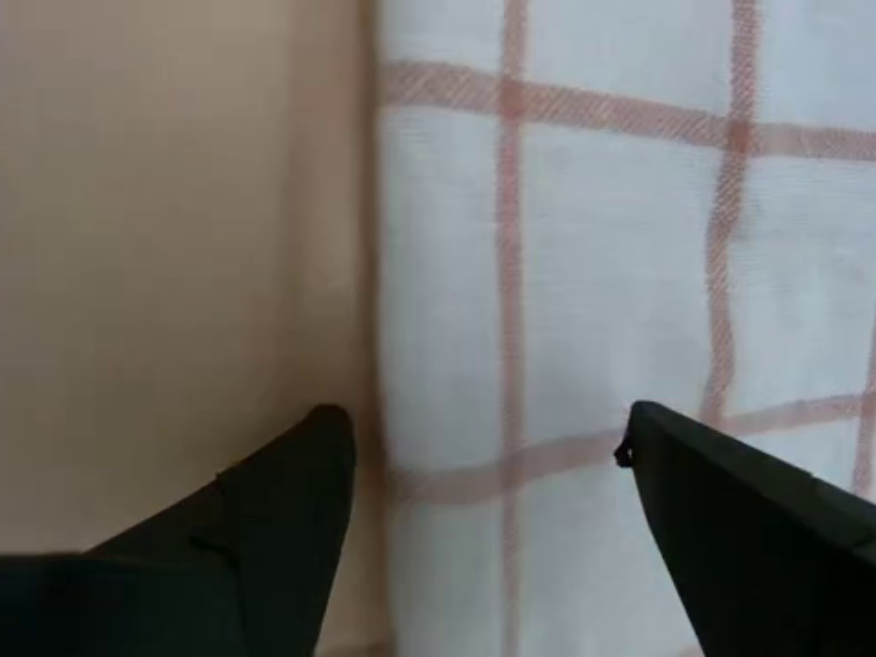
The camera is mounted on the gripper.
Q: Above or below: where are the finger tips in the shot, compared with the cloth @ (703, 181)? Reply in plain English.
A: In the shot, the finger tips are below the cloth @ (703, 181).
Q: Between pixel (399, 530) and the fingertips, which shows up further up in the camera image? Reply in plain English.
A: In the camera image, the fingertips appear further up.
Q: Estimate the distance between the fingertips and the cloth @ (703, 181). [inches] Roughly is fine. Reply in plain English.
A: Distance from the fingertips to the cloth @ (703, 181): 3 inches.
